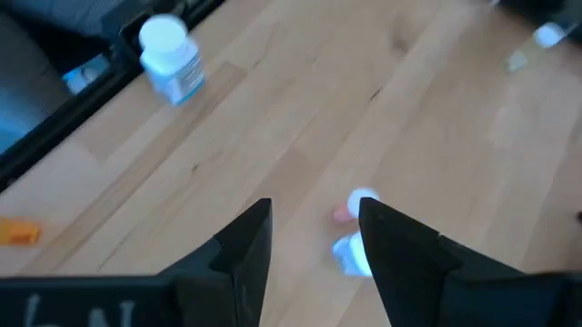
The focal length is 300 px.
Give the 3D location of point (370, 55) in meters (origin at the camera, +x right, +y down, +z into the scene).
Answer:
(0.107, -0.143, 0.389)

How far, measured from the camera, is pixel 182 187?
0.981 feet

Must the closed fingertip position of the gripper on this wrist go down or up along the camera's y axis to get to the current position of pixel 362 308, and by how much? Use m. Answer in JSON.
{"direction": "down", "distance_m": 0.122}

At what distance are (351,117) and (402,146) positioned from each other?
0.07 meters

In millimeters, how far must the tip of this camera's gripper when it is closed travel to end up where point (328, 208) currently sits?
206

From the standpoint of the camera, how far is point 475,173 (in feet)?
1.14

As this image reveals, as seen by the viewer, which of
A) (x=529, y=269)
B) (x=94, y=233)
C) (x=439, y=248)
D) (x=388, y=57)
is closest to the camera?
(x=439, y=248)

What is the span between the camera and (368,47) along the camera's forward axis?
394mm

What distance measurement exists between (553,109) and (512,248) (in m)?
0.22

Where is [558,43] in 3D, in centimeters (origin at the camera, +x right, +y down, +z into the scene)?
(41.4, -18.5, 44.6)

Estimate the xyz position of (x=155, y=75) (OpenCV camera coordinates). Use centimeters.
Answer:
(-13.6, -8.7, 29.2)

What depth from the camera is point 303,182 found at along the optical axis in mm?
317

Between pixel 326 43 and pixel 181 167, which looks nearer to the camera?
pixel 181 167

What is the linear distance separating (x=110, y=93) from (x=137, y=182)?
111mm

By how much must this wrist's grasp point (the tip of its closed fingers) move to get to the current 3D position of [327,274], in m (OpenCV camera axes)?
(0.026, 0.092, 0.179)

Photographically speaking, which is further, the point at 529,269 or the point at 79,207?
the point at 529,269

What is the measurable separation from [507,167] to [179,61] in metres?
0.40

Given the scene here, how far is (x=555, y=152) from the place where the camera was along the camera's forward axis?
374 millimetres

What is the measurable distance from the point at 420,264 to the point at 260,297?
0.142ft

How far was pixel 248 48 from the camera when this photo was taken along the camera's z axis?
366 millimetres

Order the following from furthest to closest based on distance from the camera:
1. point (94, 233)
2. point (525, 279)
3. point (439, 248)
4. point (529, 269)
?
point (529, 269) > point (94, 233) > point (439, 248) > point (525, 279)

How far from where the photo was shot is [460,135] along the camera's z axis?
36.4 cm

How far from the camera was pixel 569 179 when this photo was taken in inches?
14.21

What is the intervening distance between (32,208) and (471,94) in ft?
1.71

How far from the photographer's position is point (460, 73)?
400mm

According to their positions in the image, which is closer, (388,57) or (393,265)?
(393,265)

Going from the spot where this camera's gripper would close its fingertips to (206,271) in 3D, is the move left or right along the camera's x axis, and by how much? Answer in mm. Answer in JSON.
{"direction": "left", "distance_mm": 27}
